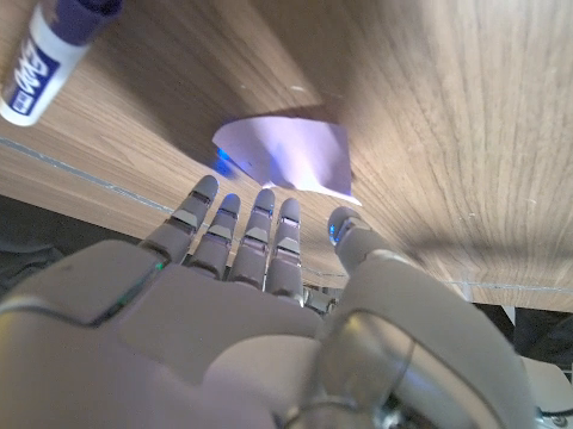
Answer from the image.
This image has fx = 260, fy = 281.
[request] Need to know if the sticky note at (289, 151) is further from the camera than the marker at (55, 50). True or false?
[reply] True.
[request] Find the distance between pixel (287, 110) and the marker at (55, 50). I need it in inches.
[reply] 3.7
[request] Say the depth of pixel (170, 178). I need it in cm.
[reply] 22.6
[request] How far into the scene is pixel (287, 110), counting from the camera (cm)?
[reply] 13.1
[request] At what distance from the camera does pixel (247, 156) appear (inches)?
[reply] 6.8
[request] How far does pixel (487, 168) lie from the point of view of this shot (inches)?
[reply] 6.1
